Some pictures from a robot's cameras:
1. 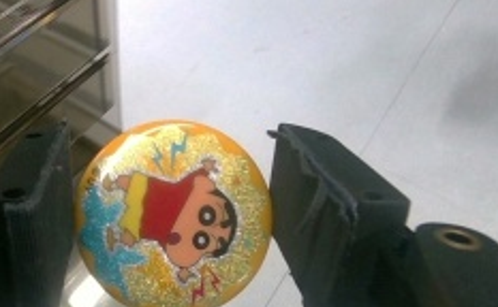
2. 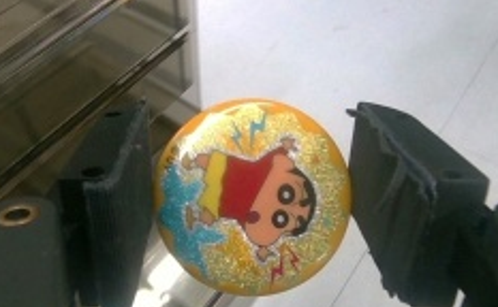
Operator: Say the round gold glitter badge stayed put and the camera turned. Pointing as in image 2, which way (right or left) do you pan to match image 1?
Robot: Right.
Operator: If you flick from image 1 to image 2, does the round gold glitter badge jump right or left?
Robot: Right.
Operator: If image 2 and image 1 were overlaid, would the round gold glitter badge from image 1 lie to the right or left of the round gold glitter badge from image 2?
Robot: Left.
